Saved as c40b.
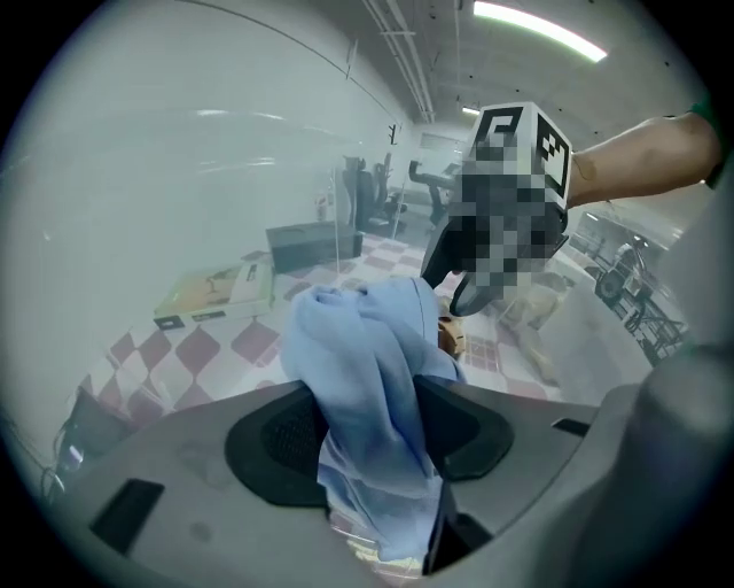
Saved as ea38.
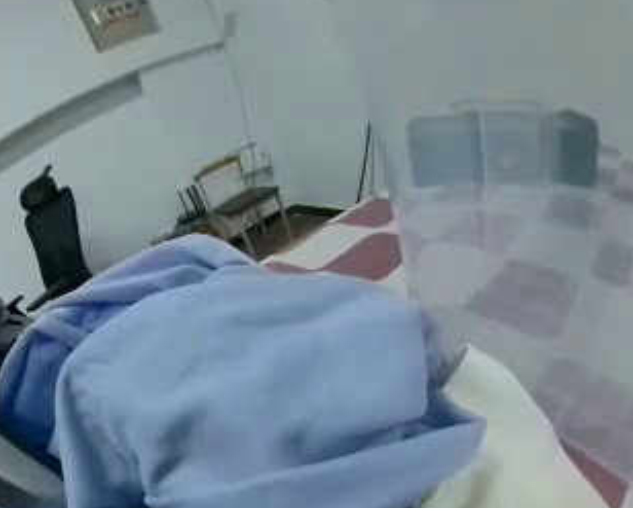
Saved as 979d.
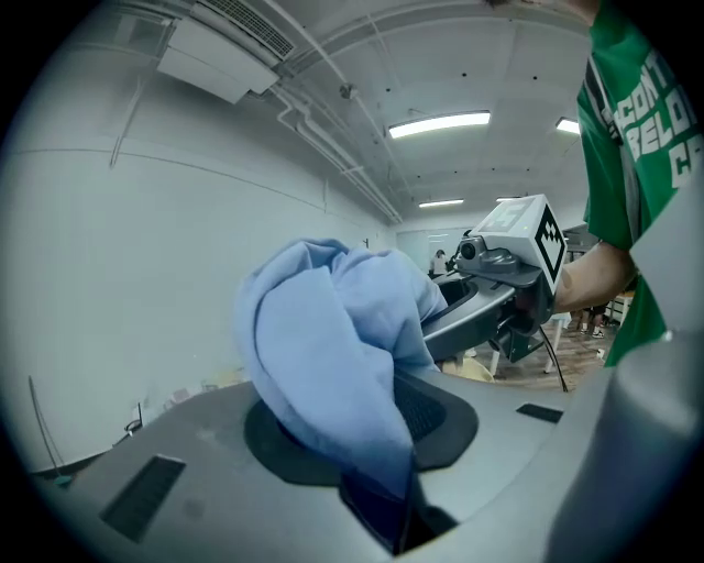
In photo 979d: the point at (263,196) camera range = 156.3 cm.
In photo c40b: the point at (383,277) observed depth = 43.1 cm.
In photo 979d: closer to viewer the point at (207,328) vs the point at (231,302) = The point at (207,328).
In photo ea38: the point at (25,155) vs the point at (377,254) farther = The point at (25,155).
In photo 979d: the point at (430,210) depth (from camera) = 488.9 cm.
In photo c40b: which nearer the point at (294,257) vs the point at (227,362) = The point at (227,362).
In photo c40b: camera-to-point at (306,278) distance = 39.0 cm.
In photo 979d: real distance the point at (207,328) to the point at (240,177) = 143.5 cm.
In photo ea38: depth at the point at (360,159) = 201.8 cm.
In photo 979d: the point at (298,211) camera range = 205.2 cm.
